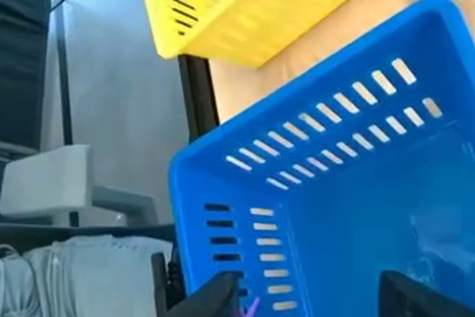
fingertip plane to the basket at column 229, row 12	3.7 inches.
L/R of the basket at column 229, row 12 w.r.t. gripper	Left.
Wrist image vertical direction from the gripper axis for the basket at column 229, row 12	Up.
